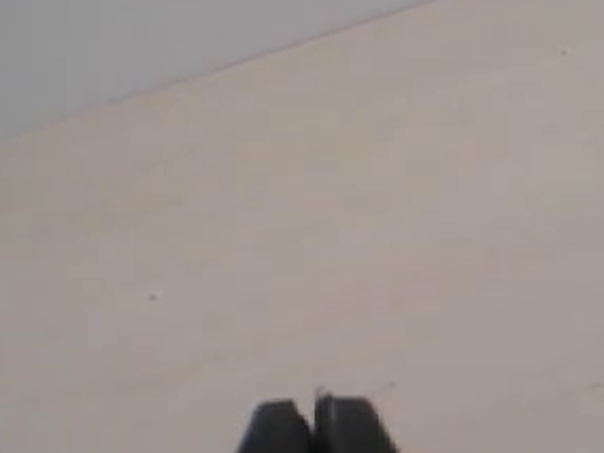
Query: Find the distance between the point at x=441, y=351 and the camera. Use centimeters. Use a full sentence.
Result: The camera is separated from the point at x=441, y=351 by 41.3 cm.
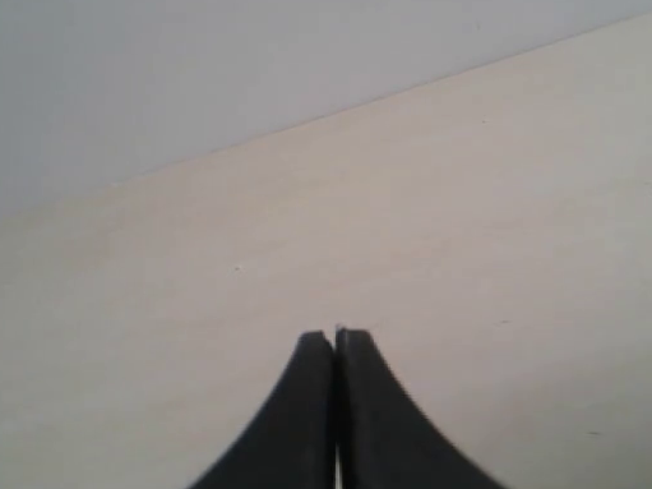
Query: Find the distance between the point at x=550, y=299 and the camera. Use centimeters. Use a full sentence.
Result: The camera is separated from the point at x=550, y=299 by 38.5 cm.
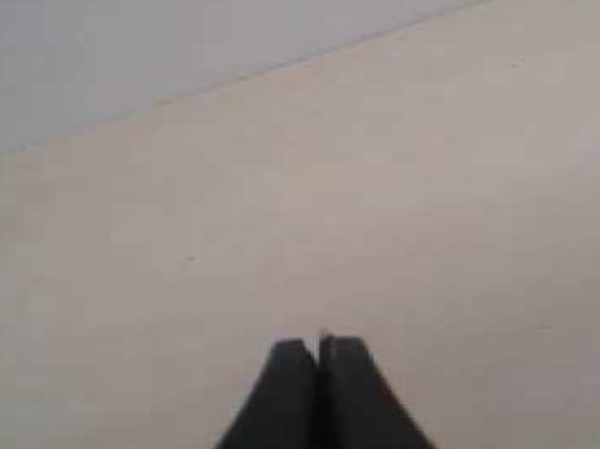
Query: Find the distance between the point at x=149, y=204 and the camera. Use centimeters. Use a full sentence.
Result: The camera is separated from the point at x=149, y=204 by 56.1 cm.
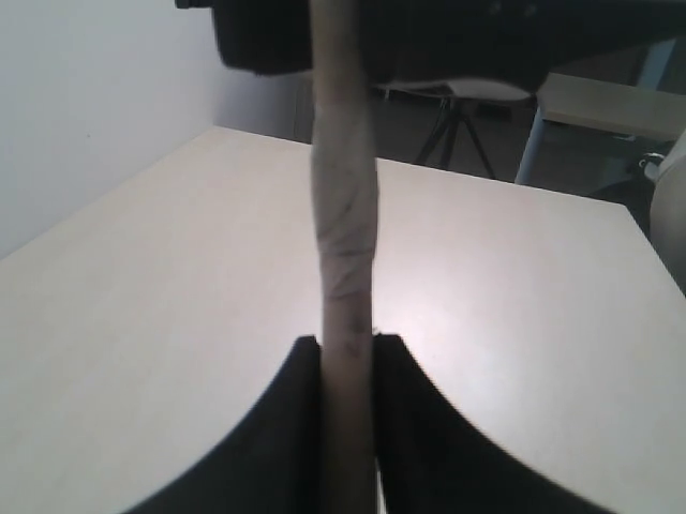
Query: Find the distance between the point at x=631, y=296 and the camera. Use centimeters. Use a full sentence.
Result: The camera is separated from the point at x=631, y=296 by 60.9 cm.
